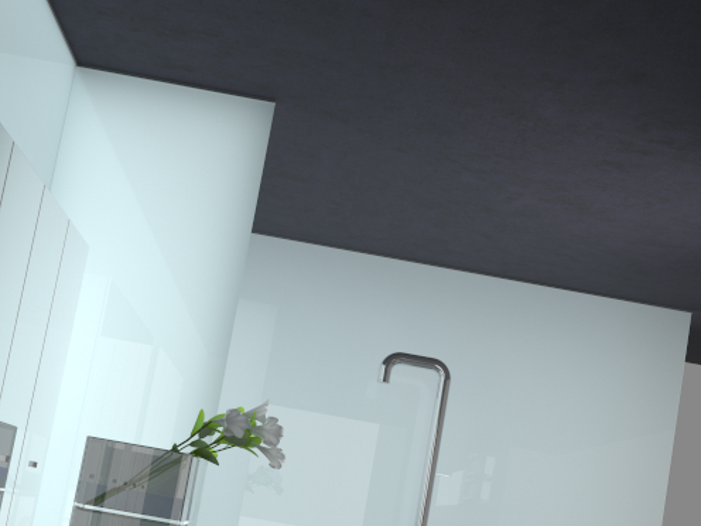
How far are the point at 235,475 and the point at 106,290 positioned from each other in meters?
4.02

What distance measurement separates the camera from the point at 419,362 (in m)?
10.8

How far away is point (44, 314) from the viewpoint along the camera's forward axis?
6328mm

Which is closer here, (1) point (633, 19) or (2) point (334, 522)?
(1) point (633, 19)

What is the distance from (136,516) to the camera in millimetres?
6632

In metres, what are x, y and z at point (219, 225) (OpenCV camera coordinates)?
(-0.81, -0.23, 7.78)

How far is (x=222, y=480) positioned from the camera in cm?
1124

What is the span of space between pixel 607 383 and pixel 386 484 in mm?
2258

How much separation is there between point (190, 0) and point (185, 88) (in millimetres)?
1337

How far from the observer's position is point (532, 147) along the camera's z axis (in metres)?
8.00

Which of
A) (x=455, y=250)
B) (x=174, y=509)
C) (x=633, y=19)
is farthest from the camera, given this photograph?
(x=455, y=250)

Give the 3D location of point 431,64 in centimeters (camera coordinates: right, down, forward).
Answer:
(44, -107, 693)

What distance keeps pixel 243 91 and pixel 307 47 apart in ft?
3.27

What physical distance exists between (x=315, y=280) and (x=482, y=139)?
12.9ft

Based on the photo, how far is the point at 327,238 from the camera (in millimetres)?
11457

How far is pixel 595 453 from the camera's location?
37.6 ft

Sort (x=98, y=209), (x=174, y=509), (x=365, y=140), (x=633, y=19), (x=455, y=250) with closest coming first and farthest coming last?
(x=633, y=19) < (x=174, y=509) < (x=98, y=209) < (x=365, y=140) < (x=455, y=250)

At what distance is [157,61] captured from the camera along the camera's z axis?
7643mm

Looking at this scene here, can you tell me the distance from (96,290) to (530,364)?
203 inches

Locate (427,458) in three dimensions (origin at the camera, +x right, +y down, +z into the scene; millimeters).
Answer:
(660, 1675, 10638)

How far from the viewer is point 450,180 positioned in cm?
900

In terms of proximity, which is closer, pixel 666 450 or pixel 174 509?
pixel 174 509
